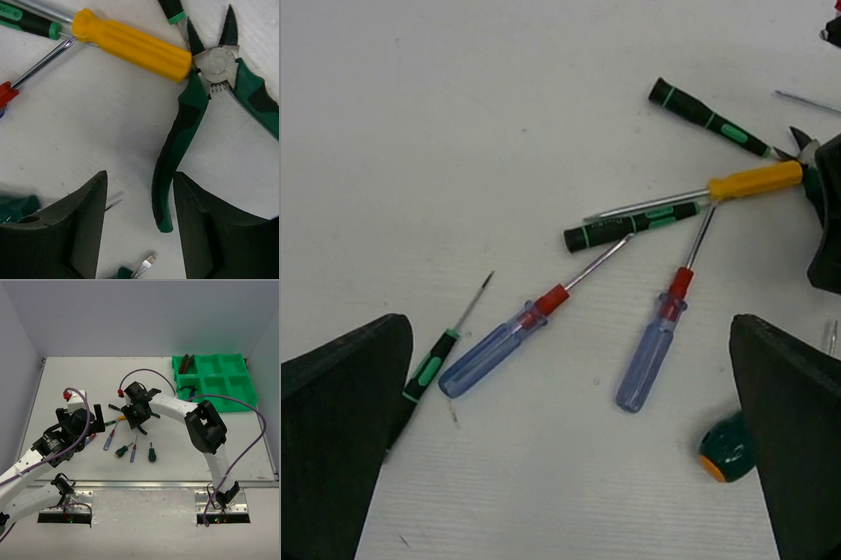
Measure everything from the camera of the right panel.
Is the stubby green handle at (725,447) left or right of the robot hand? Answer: Right
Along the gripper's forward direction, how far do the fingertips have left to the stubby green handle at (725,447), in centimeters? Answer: ~3.8 cm
